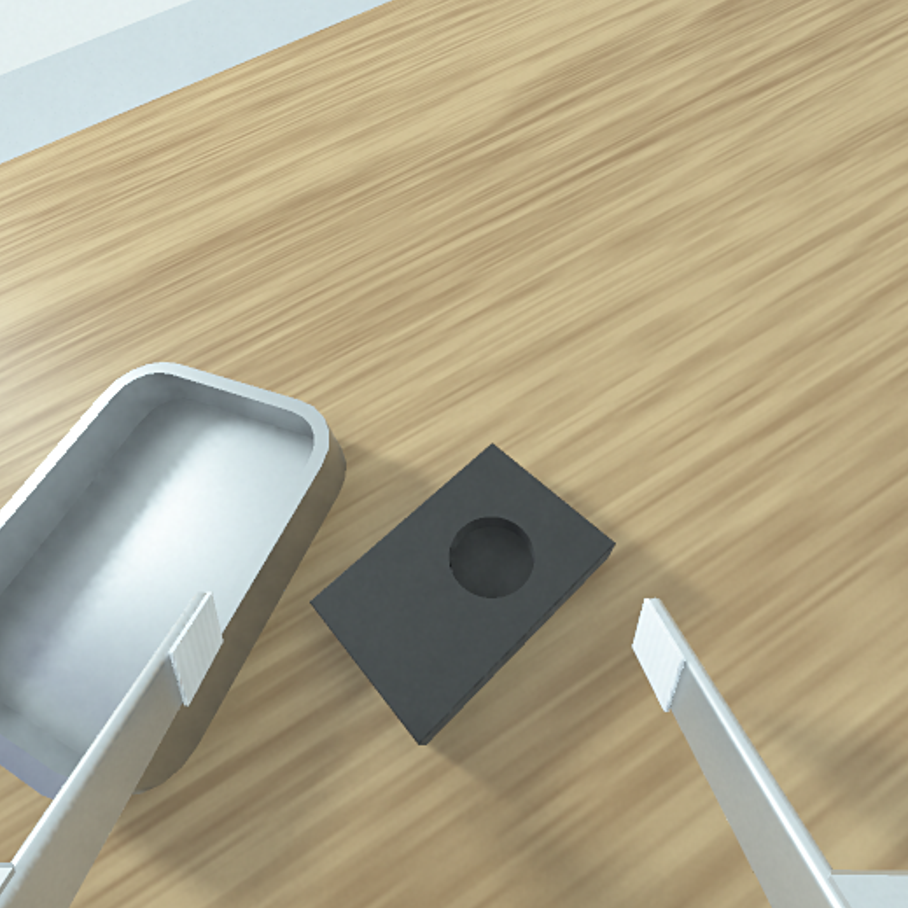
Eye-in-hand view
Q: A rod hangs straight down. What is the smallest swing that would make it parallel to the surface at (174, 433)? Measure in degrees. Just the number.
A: 90
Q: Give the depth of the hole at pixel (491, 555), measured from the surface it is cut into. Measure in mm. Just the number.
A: 7
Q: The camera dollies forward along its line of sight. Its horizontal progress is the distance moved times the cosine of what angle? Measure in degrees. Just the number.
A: 58
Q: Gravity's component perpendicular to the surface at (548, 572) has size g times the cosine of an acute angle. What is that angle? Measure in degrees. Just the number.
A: 0
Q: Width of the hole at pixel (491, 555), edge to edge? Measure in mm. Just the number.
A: 22
